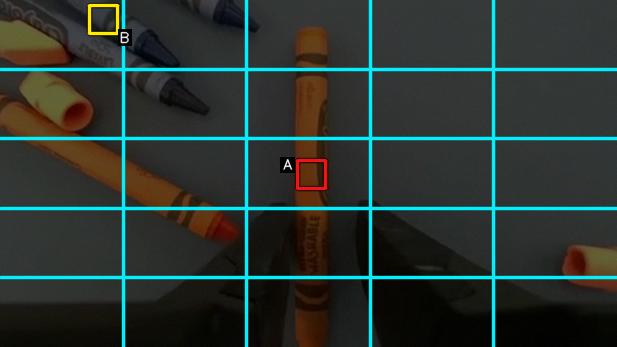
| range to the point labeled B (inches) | 4.3 |
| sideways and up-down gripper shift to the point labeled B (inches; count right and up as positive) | [-2.4, +2.1] |
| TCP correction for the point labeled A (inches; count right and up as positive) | [-0.1, +0.6] |
